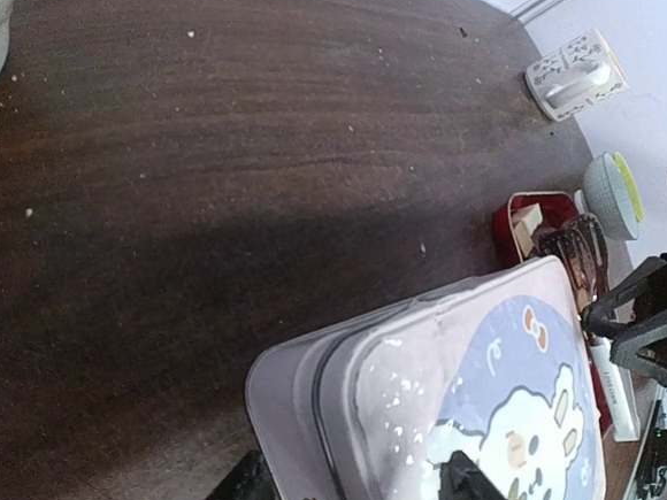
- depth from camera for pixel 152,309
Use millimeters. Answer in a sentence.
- Pixel 152,309 is at a depth of 134 mm.
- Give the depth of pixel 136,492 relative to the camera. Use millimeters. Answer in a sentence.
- The distance from the camera to pixel 136,492 is 108 mm.
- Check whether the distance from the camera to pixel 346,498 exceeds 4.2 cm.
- yes
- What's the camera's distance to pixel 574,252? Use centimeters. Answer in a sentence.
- The camera is separated from pixel 574,252 by 27.9 cm.
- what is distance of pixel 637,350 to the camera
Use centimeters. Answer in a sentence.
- From where the picture was taken, pixel 637,350 is about 16.6 cm away.
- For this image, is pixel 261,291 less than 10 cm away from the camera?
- no
